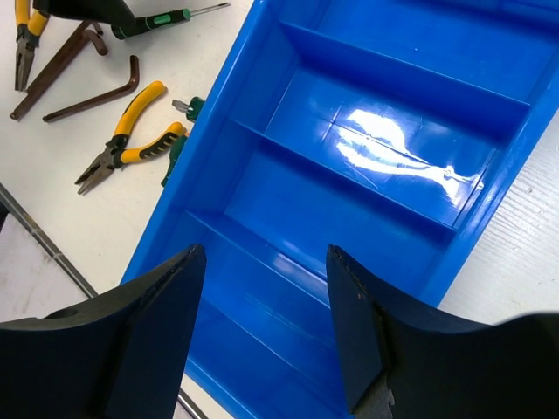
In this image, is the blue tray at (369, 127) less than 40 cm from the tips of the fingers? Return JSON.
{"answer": true}
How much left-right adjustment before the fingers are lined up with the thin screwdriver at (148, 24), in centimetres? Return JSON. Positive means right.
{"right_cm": -14.1}
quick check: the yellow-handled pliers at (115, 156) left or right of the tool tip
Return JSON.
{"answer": "left"}
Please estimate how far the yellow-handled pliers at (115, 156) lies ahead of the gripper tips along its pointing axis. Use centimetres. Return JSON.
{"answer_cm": 20.8}
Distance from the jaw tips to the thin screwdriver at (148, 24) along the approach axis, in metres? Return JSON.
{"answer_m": 0.320}
